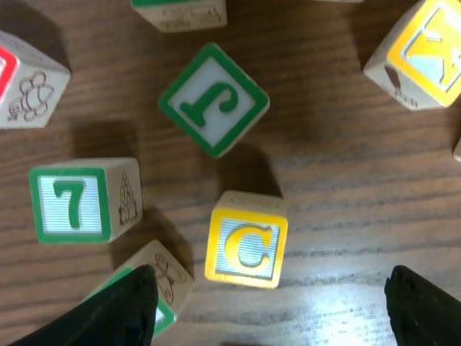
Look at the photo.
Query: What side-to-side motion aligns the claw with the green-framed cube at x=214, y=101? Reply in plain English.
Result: Roughly 0.019 metres left.
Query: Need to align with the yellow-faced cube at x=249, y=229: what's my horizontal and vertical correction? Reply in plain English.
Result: 0.007 metres left and 0.001 metres up should do it.
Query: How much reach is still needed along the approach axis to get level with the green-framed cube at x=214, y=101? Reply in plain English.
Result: The green-framed cube at x=214, y=101: 0.040 metres.
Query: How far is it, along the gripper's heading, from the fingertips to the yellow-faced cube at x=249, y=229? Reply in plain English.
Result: Approximately 0.027 metres.
